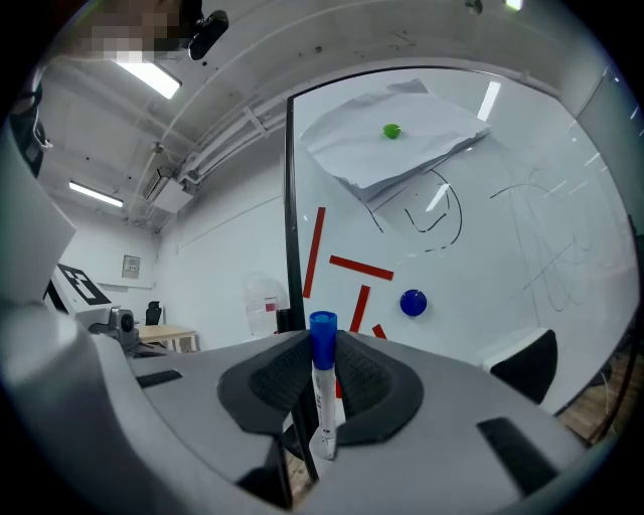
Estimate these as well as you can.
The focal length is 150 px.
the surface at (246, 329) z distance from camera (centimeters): 129.9
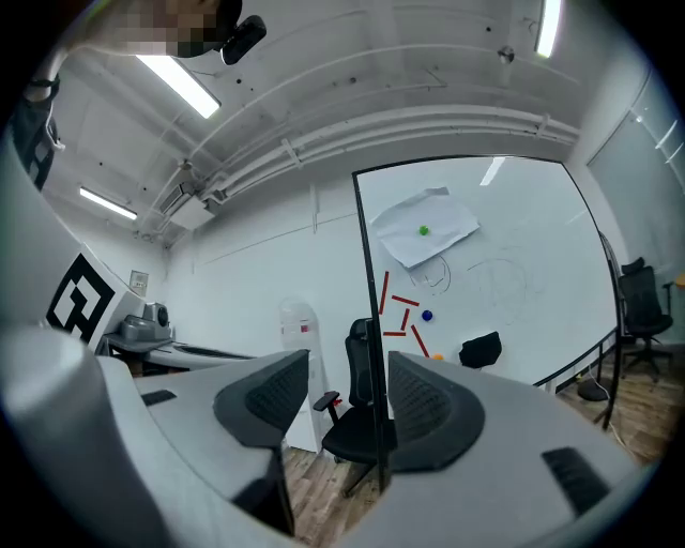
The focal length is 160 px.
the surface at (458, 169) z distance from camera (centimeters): 48.8
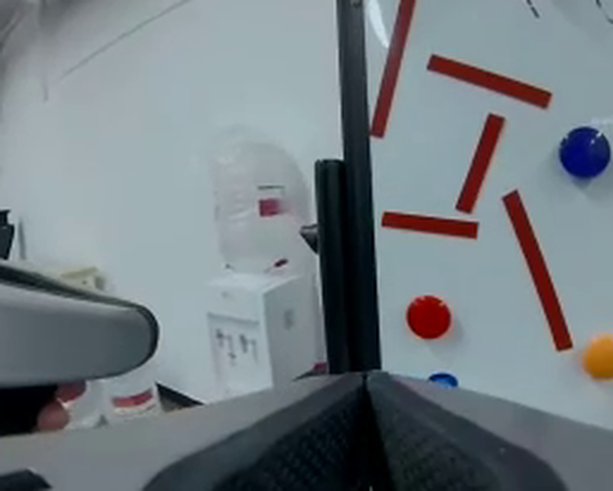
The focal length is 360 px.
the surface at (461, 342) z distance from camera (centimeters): 22.4
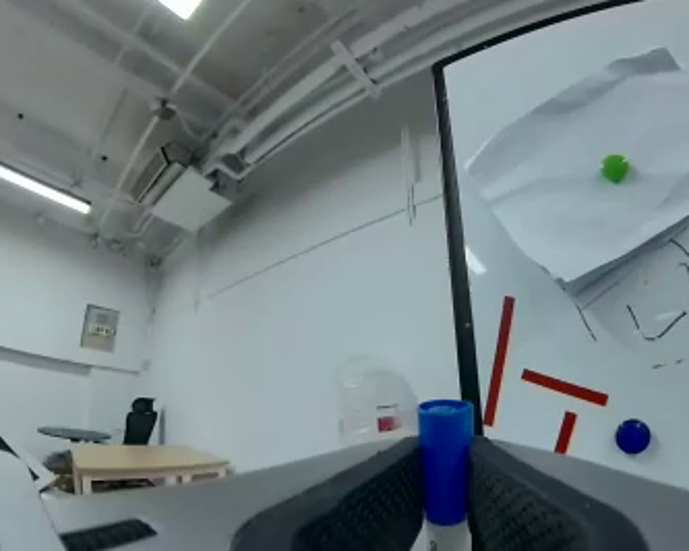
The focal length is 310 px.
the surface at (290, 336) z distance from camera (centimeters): 201.6
